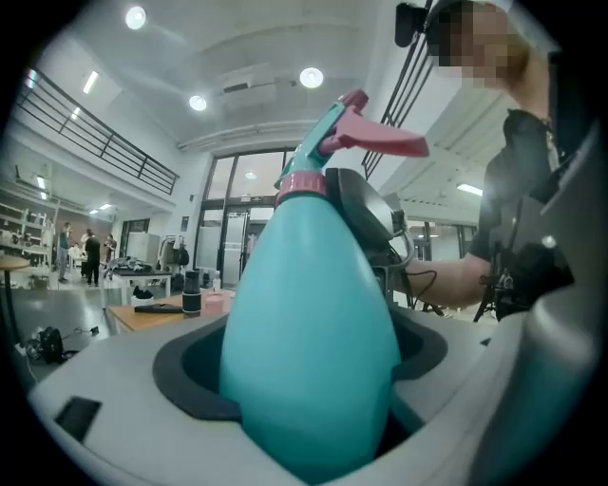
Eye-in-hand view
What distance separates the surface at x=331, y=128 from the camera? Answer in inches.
4.0 in
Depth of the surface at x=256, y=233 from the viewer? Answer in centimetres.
353.2 cm
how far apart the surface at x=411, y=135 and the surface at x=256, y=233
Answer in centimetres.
372.5 cm
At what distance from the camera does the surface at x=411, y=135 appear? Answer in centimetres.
4.5 cm
